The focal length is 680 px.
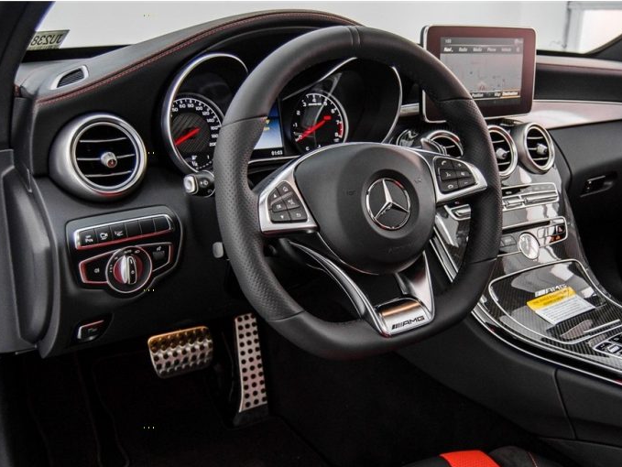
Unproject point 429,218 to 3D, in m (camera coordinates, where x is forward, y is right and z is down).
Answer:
(1.11, 0.19, -0.02)

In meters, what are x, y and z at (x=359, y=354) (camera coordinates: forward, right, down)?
(1.05, 0.07, 0.19)

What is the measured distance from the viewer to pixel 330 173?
1061 millimetres

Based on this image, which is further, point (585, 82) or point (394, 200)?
point (585, 82)

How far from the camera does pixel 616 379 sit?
4.47 feet

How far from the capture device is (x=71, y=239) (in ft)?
3.77

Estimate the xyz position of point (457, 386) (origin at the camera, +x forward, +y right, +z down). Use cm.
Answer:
(161, 35, 36)

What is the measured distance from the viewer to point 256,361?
177 centimetres

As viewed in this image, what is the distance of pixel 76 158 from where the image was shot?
3.81 ft

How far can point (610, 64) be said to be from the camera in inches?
88.7

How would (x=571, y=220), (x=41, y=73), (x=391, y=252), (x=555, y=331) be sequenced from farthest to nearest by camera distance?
(x=571, y=220)
(x=555, y=331)
(x=41, y=73)
(x=391, y=252)

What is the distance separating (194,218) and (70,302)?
0.90 ft

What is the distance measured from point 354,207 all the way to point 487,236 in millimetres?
278

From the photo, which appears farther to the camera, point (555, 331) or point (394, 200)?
point (555, 331)

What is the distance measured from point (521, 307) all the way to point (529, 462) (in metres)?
0.35

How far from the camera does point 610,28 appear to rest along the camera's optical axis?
2698 millimetres

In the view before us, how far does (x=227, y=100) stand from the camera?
138 cm

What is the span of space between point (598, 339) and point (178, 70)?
1.06 meters

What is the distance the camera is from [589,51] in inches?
94.4

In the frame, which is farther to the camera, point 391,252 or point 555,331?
point 555,331

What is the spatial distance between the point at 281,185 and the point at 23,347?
24.1 inches

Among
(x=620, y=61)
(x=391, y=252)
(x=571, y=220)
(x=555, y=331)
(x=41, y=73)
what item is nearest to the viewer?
(x=391, y=252)

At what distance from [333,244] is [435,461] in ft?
1.87
